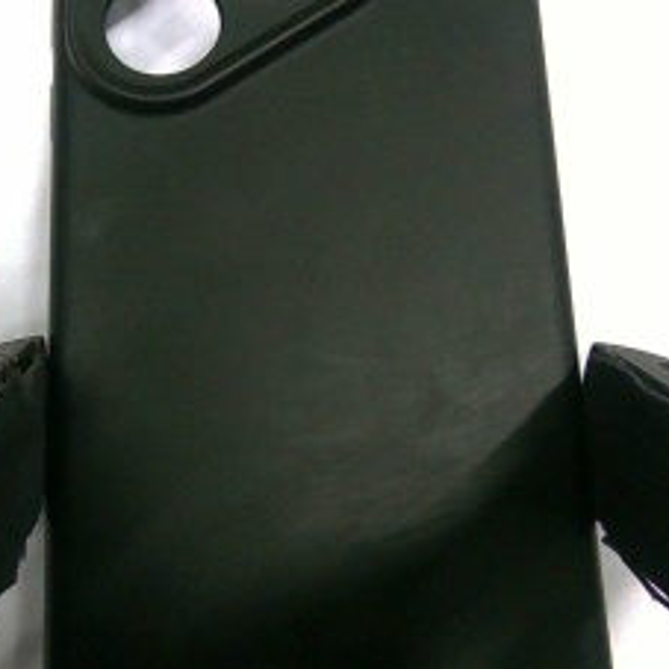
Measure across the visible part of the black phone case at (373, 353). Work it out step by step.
True span ~ 7.3 cm
Endpoints: (54, 353), (576, 353)
Span in pixels = 576 - 54 = 522 px
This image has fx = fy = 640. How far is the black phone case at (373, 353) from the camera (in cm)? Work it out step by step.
Distance = focal length * true span / span in pixels = 640 * 7.3 / 522 = 9.0 cm
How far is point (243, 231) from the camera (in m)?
0.092
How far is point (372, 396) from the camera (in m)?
0.089
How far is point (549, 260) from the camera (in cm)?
8.9
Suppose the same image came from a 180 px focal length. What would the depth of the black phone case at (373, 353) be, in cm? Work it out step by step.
Distance = focal length * true span / span in pixels = 180 * 7.3 / 522 = 2.5 cm
